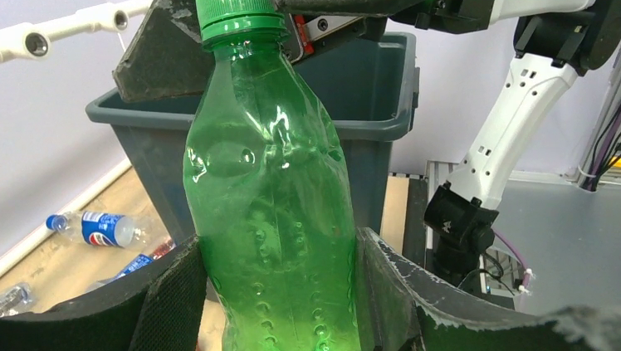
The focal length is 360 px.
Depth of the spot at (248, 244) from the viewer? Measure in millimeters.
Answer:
119
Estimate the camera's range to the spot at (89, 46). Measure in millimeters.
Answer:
785
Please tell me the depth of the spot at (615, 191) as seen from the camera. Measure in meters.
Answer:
0.699
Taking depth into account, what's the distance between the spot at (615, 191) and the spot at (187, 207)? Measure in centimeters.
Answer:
79.1
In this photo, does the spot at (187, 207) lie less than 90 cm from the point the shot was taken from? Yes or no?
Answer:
Yes.
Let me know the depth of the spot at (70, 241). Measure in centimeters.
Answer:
69.7
